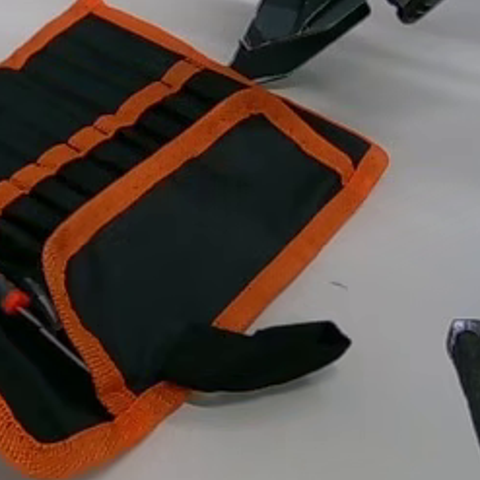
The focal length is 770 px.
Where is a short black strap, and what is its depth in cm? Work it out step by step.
Position in the image: (210, 358)
Endpoints: (165, 360), (340, 354)
Size in pixels = sqrt((340 - 165)**2 + (360 - 354)**2) = 175 px
Actual size ~ 5.3 cm
Depth = focal length * actual size / size in pixels = 770 * 5.3 / 175 = 23.3 cm
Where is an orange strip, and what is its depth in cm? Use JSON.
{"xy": [253, 102], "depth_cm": 31.1}
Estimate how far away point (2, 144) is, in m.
0.293
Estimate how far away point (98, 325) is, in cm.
23.2
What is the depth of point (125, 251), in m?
0.255
